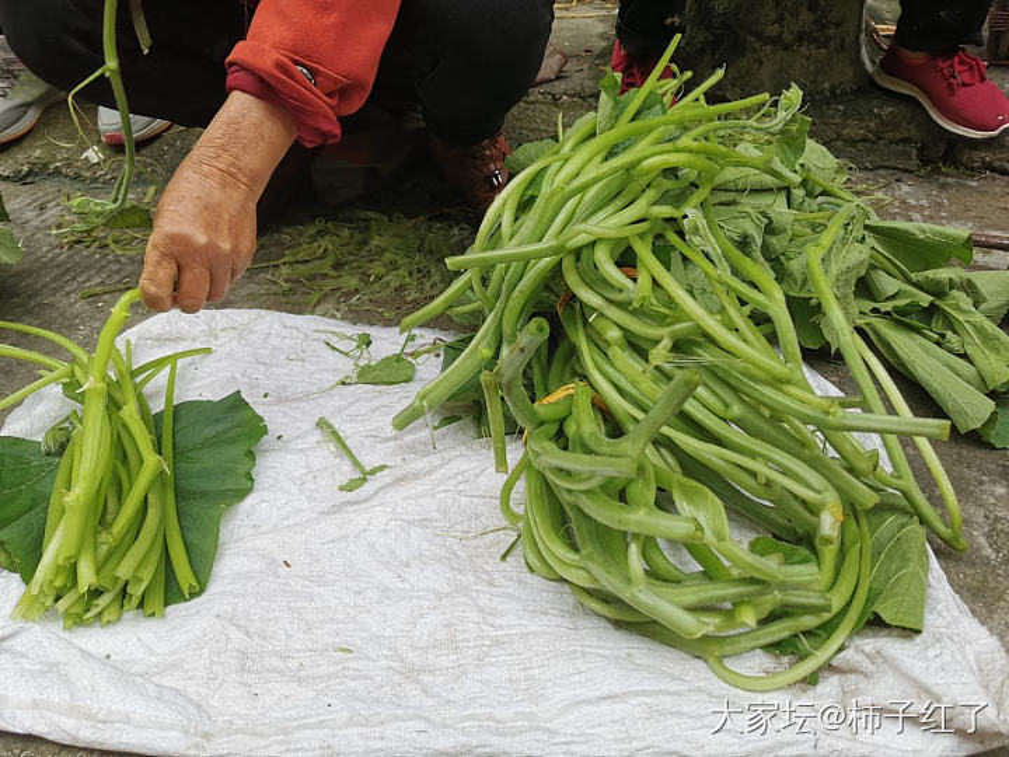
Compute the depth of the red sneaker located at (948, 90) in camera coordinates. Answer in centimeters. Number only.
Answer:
155.4
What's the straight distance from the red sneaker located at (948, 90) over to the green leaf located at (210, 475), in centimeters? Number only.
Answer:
103.7
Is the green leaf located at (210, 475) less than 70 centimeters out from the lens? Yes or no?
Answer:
No.
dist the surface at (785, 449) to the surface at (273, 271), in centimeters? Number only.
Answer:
69.2
